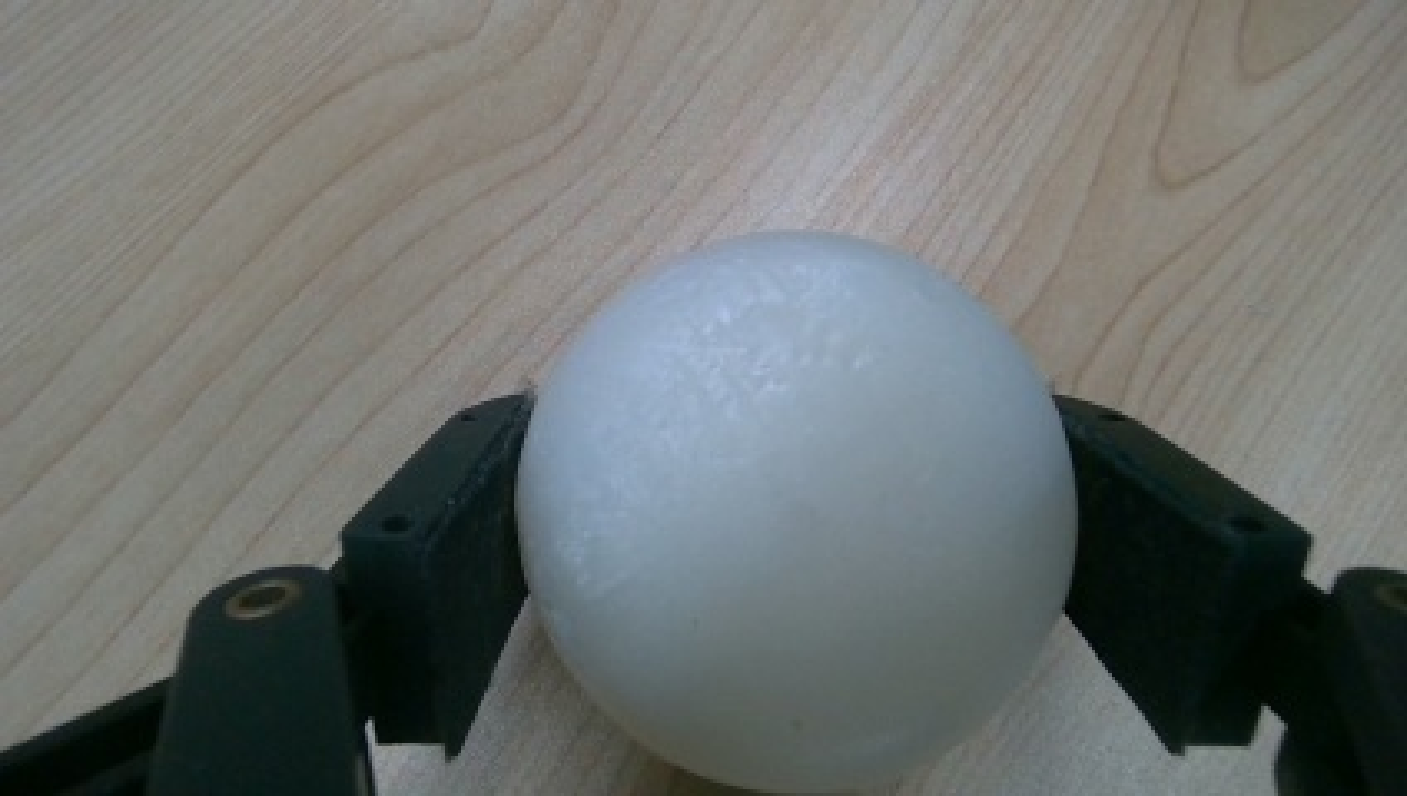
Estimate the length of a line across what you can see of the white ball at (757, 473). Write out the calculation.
True size ≈ 5.8 cm
Edge pixels: (599, 315), (991, 707)
Size in the image = sqrt((991 - 599)^2 + (707 - 315)^2) = 554 px
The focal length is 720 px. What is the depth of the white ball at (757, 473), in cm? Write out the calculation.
Distance = focal length * true size / size in the image = 720 * 5.8 / 554 = 7.5 cm
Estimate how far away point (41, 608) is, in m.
0.11
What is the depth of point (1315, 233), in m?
0.12
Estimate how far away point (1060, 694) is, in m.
0.11
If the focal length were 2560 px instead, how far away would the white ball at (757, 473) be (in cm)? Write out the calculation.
Distance = focal length * true size / size in the image = 2560 * 5.8 / 554 = 26.8 cm
